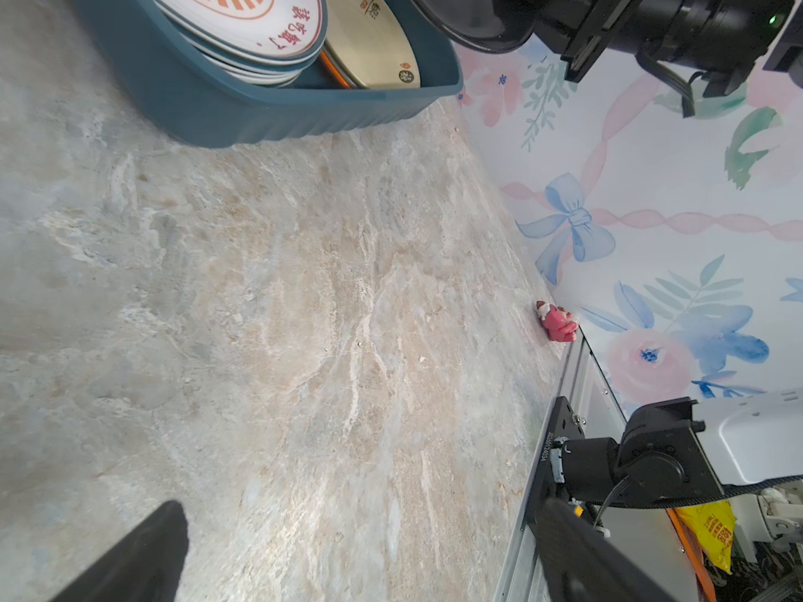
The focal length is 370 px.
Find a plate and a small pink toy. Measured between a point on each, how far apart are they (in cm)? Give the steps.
Plate: pixel (260, 14), depth ≈ 25.6 cm
Small pink toy: pixel (557, 322), depth ≈ 52.5 cm
Difference across the image ≈ 40.8 cm
Depth difference = 52.5 − 25.6 = 26.9 cm
Straight-line distance = √(difference across the image² + depth difference²) = √(40.8² + 26.9²) = 48.9 cm
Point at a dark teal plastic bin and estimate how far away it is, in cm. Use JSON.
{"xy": [217, 112], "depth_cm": 19.0}
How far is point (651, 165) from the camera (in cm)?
52.0
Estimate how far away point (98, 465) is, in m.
0.156
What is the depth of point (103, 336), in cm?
17.1
